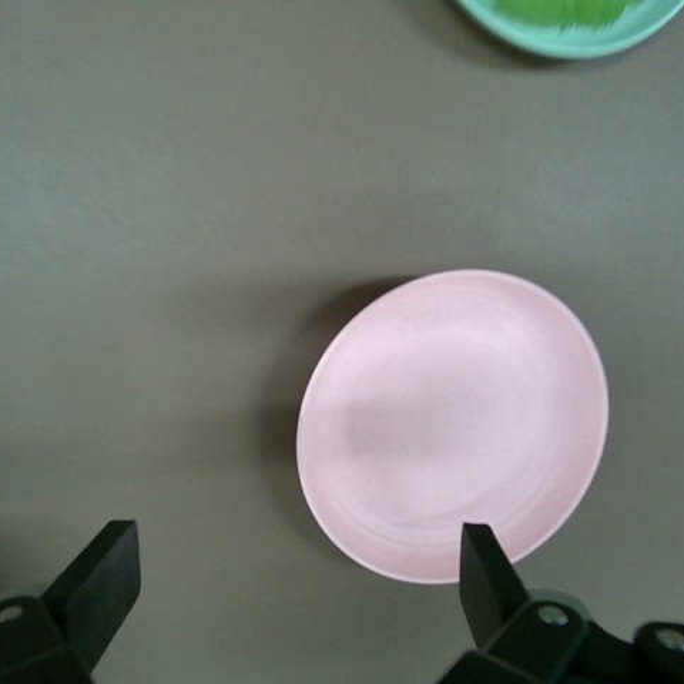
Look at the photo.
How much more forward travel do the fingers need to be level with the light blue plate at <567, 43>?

17.5 cm.

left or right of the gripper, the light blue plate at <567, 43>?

Right.

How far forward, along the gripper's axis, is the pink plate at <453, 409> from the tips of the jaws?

19.5 cm.

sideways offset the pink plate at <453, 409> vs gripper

8.8 cm right.

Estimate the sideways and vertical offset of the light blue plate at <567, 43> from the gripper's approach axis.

14.6 cm right, then 22.5 cm up.

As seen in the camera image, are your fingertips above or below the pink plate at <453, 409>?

Below.

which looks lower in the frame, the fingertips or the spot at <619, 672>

The spot at <619, 672>.

